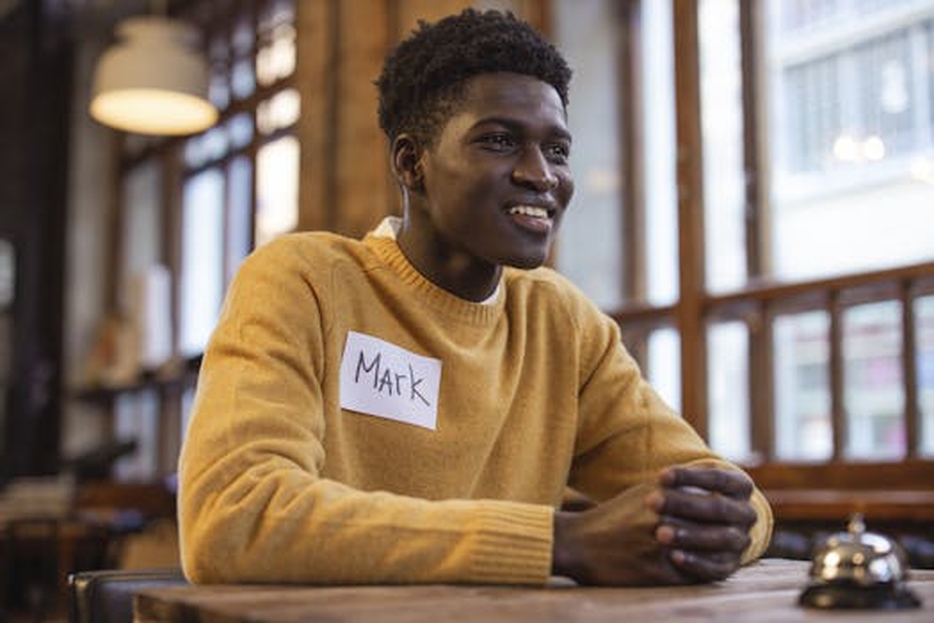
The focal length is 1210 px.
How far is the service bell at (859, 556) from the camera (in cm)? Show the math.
Edges: (797, 601), (921, 601)
Real size ~ 10.5 cm
Size in the image = 921 - 797 = 124 px
Depth = focal length * real size / size in the image = 1210 * 10.5 / 124 = 102.5 cm
